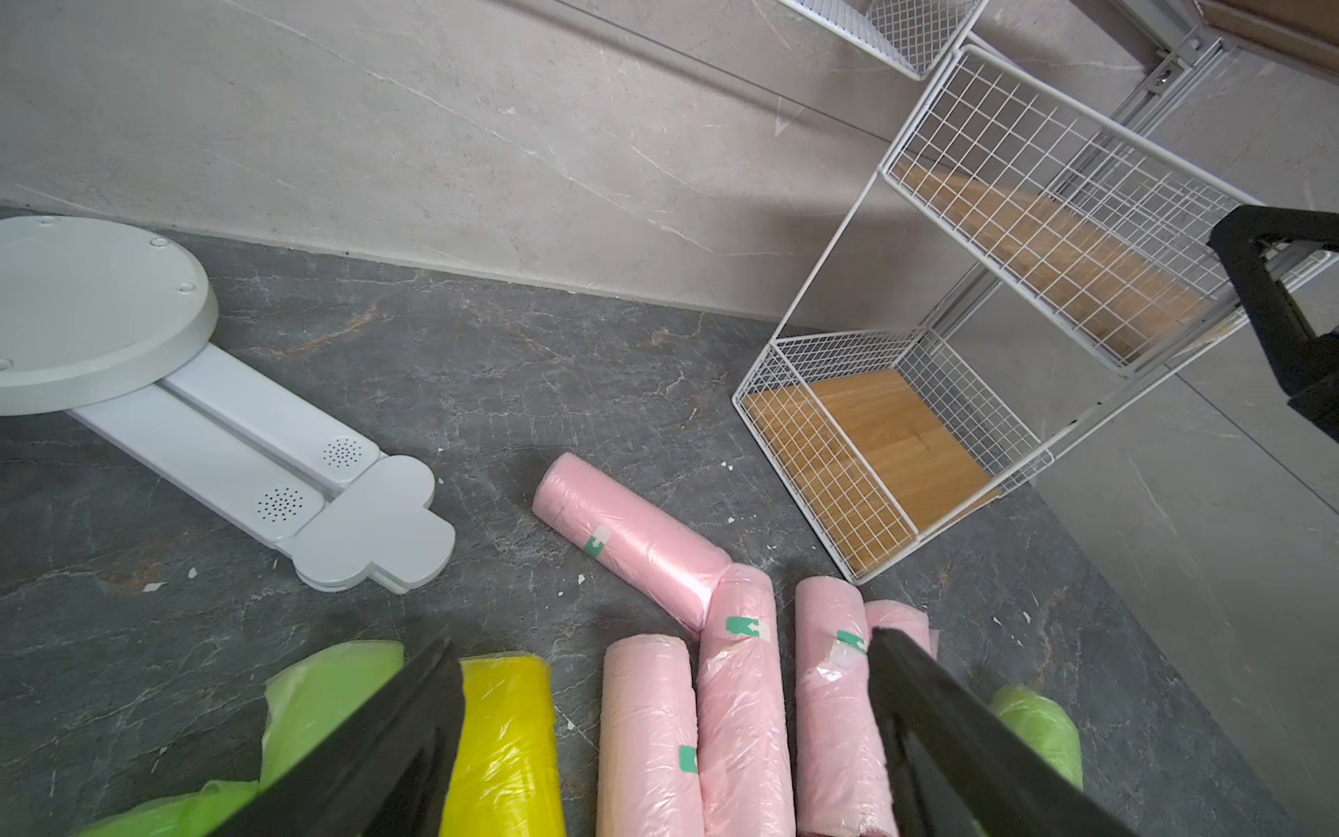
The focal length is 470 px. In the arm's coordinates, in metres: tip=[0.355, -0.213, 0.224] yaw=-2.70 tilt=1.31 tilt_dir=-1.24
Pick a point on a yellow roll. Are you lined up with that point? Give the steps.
Yellow roll: at (504, 800)
Going straight down, the gripper lands at: (531, 804)
Error right in the picture ≈ -0.011 m
Error up in the picture ≈ 0.001 m
Picture right, in the arm's axes = (cos(yaw), sin(yaw)) = (cos(-2.70), sin(-2.70)) = (-0.904, -0.427)
Picture up, in the arm's axes = (-sin(yaw), cos(yaw)) = (0.427, -0.904)
Move = error right * picture right + error up * picture up = -0.011 * (-0.904, -0.427) + 0.001 * (0.427, -0.904) = (0.010, 0.004) m
New position = tip + move = (0.355, -0.213) + (0.010, 0.004) = (0.365, -0.209) m
Distance to move = sqrt(0.010^2 + 0.004^2) = 0.011 m
Lined up (within 0.02 m)? 0.011 < 0.02, so yes
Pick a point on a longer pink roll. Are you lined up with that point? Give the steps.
Longer pink roll: at (625, 533)
Going straight down, the gripper lands at: (531, 804)
Error right in the picture ≈ 0.033 m
Error up in the picture ≈ 0.129 m
Picture right, in the arm's axes = (cos(yaw), sin(yaw)) = (cos(-2.70), sin(-2.70)) = (-0.904, -0.427)
Picture up, in the arm's axes = (-sin(yaw), cos(yaw)) = (0.427, -0.904)
Move = error right * picture right + error up * picture up = 0.033 * (-0.904, -0.427) + 0.129 * (0.427, -0.904) = (0.025, -0.131) m
New position = tip + move = (0.355, -0.213) + (0.025, -0.131) = (0.380, -0.344) m
Distance to move = sqrt(0.025^2 + (-0.131)^2) = 0.133 m
Lined up (within 0.02 m)? 0.133 >= 0.02, so no
